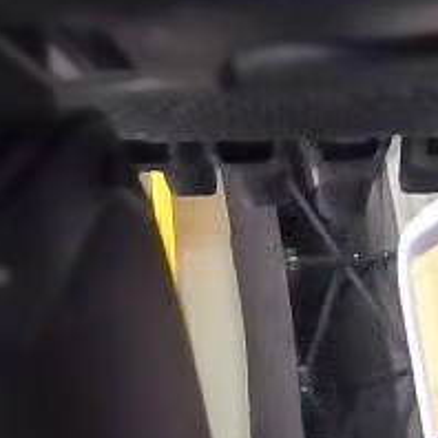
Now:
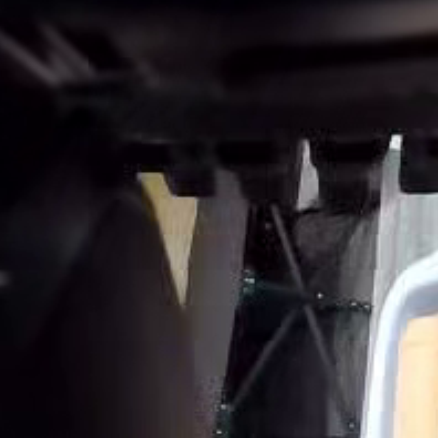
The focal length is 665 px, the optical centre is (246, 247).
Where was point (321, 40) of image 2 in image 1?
on the gripper
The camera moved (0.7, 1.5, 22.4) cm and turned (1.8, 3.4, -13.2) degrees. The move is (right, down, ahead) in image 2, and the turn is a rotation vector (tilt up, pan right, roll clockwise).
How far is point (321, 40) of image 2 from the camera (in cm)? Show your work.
Same point in image 1: it moves with the camera, so can't triangulate
Depth by eye ≈ 5.6 cm
